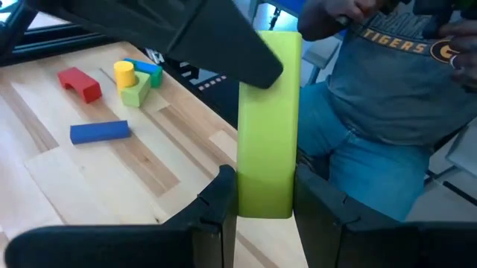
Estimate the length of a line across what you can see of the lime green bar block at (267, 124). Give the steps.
True size ≈ 2.3 cm
Opposite edges: (238, 123), (296, 126)
Apparent size = sqrt((296 - 238)^2 + (126 - 123)^2) = 58 px
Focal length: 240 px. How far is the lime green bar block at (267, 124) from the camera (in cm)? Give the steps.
Depth = focal length * true size / apparent size = 240 * 2.3 / 58 = 9.5 cm
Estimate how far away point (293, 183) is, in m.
0.098
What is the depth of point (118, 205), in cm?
29.7
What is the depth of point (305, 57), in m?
0.882
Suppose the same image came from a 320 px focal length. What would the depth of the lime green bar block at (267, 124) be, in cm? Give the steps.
Depth = focal length * true size / apparent size = 320 * 2.3 / 58 = 12.7 cm
